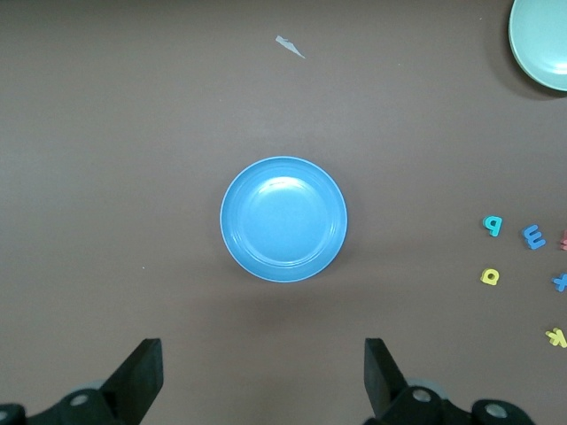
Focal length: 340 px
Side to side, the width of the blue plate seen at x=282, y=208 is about 19.8 cm.
